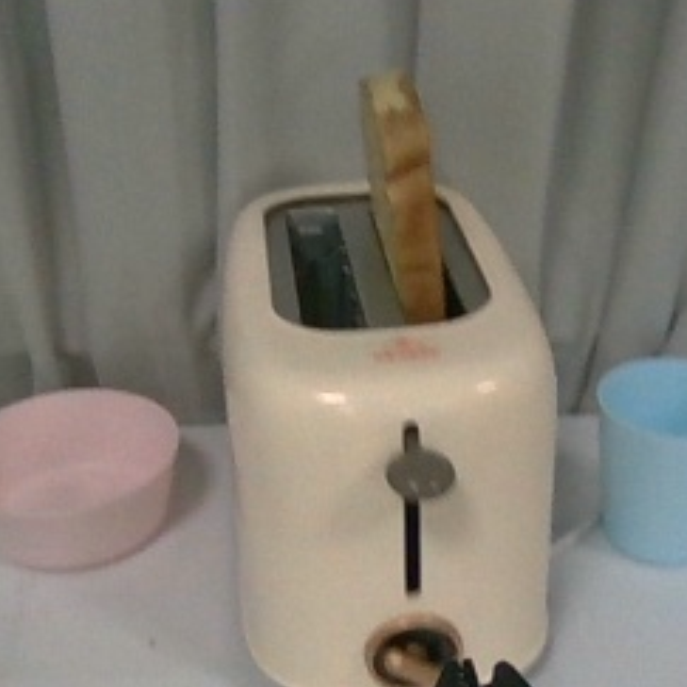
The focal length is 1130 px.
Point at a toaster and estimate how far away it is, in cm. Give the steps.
Location: (391, 439)
Opposite edges: (234, 454), (556, 429)
Apparent span = sqrt((556 - 234)^2 + (454 - 429)^2) = 323 px
True span ≈ 12.3 cm
Depth = focal length * true span / apparent span = 1130 * 12.3 / 323 = 43.0 cm
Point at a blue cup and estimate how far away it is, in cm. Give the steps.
Location: (662, 487)
Opposite edges: (678, 360), (678, 564)
Apparent span = 564 - 360 = 204 px
True span ≈ 10.2 cm
Depth = focal length * true span / apparent span = 1130 * 10.2 / 204 = 56.5 cm
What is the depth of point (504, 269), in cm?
47.8
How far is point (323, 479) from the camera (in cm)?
41.0
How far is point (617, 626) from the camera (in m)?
0.524
